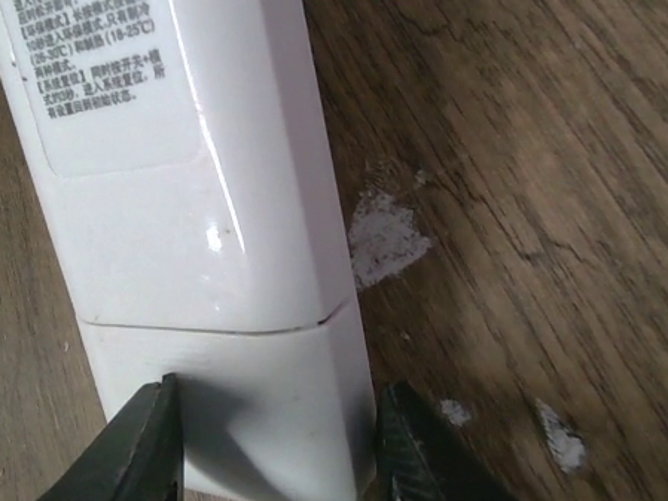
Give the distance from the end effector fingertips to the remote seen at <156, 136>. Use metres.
0.051 metres
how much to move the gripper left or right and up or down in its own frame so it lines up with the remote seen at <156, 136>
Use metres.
0.022 metres to the left, 0.044 metres up
